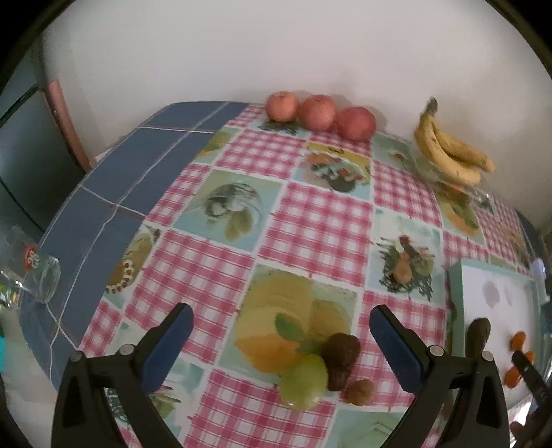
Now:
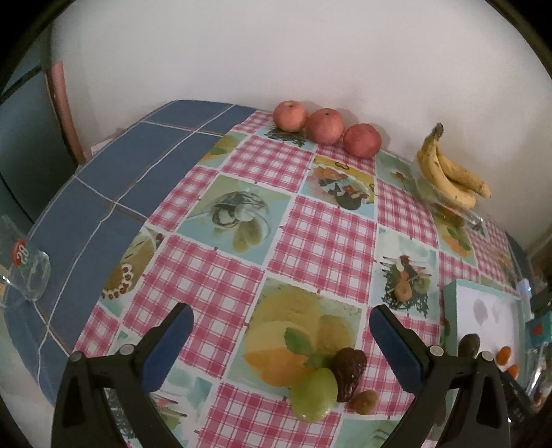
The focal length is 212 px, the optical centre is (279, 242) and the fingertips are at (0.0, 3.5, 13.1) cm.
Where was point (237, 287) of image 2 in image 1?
[228, 275]
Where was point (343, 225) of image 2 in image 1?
[336, 208]
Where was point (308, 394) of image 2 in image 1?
[296, 381]
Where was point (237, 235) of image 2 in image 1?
[229, 225]
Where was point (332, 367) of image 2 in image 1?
[322, 354]
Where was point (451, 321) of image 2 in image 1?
[457, 305]
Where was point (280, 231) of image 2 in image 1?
[271, 218]
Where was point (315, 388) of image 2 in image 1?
[304, 375]
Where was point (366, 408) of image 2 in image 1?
[361, 399]
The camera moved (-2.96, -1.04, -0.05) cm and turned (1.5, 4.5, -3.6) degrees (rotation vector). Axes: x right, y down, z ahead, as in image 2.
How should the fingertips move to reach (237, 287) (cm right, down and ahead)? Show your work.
Same point in image 1: (228, 275)
Lens distortion: small
With the camera's turn undone = (228, 275) rotated by (-1.5, -4.5, 3.6) degrees = (208, 278)
Parallax in x = 208 - 237 = -29 px
Pixels from centre = 208 - 279 = -71 px
Depth = (focal length × move right - pixels from centre × move ahead) / parallax = (212 × (-2.96) - (-71) × (-0.05)) / (-29) = (-627.52 - 3.55) / (-29) = -631.07 / (-29) = 21.8 cm
Right of the camera ≈ -4.5 cm
Down from the camera ≈ 4.8 cm
Offset = (right, down, depth) - fingertips = (-4.5, 4.8, 21.8) - (0.0, 3.5, 13.1) = (-4.5, 1.3, 8.7) cm
Between the fingers? no
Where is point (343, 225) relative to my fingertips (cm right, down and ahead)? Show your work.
Same point in image 1: (336, 208)
Lens distortion: small
With the camera's turn undone = (336, 208) rotated by (-1.5, -4.5, 3.6) degrees = (320, 217)
Parallax in x = 320 - 343 = -23 px
Pixels from centre = 320 - 279 = 41 px
Depth = (focal length × move right - pixels from centre × move ahead) / parallax = (212 × (-2.96) - 41 × (-0.05)) / (-23) = (-627.52 - (-2.05)) / (-23) = -625.47 / (-23) = 27.2 cm
Right of the camera ≈ 8.4 cm
Down from the camera ≈ -2.2 cm
Offset = (right, down, depth) - fingertips = (8.4, -2.2, 27.2) - (0.0, 3.5, 13.1) = (8.4, -5.7, 14.1) cm
Between the fingers? no
